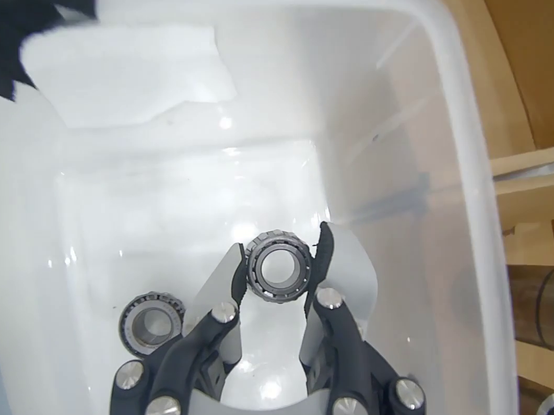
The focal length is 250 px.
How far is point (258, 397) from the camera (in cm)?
16.2
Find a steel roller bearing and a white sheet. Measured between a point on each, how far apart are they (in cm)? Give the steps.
Steel roller bearing: pixel (278, 272), depth ≈ 12.1 cm
White sheet: pixel (126, 78), depth ≈ 9.2 cm
Difference across the image ≈ 9.7 cm
Depth difference = 12.1 − 9.2 = 2.9 cm
Distance = √(difference across the image² + depth difference²) = √(9.7² + 2.9²) = 10.1 cm
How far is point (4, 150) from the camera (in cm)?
11.3
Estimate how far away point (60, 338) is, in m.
0.145
